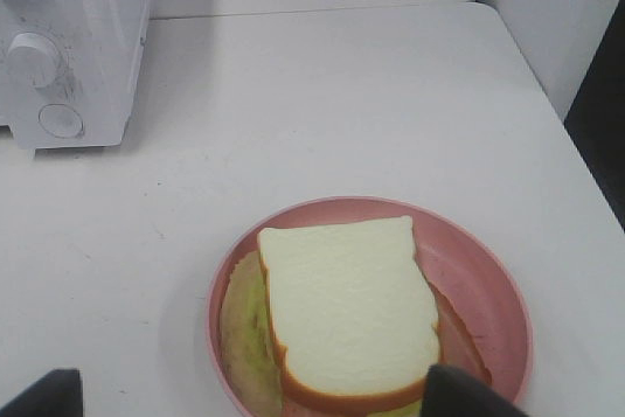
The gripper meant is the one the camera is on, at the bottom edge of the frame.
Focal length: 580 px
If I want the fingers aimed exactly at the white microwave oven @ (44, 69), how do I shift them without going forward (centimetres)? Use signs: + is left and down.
[+14.7, -4.7]
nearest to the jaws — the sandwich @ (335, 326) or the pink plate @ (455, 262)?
sandwich
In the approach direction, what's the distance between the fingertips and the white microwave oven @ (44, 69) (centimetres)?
36.4
